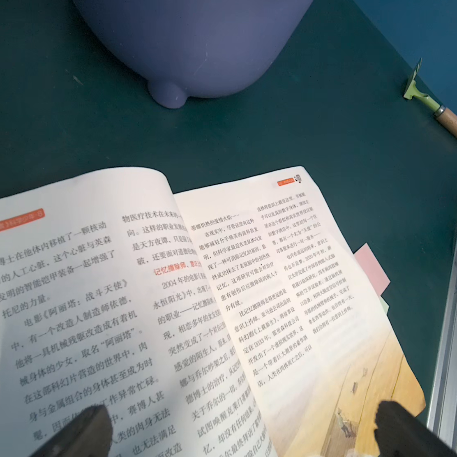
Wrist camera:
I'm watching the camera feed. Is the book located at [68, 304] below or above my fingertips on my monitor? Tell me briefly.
In the picture, the book located at [68, 304] is above the fingertips.
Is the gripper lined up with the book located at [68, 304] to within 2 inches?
No
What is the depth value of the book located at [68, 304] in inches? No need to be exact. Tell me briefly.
The book located at [68, 304] sits 6 inches from the camera.
